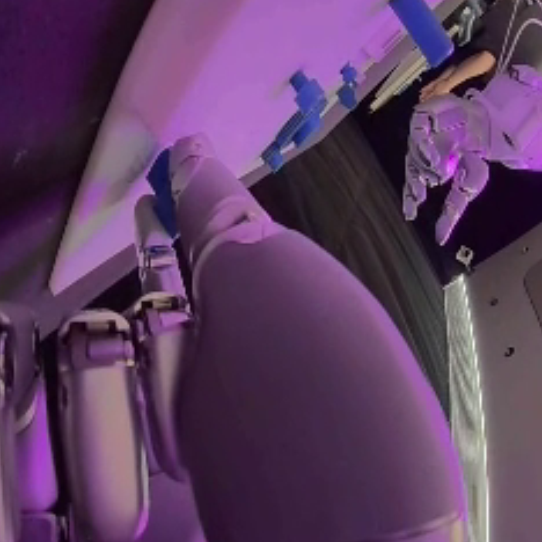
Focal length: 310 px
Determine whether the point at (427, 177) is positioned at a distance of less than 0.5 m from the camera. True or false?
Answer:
true
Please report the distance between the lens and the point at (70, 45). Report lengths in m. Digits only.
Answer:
0.06
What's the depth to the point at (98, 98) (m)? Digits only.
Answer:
0.08
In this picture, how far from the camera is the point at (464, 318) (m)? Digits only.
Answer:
2.50
